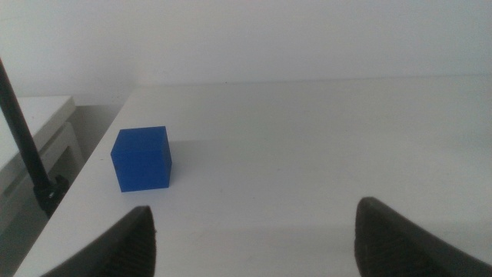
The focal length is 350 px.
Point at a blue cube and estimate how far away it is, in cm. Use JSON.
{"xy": [141, 158], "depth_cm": 36.5}
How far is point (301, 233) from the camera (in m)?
0.32
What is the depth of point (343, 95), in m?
0.57
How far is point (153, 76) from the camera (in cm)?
62.7
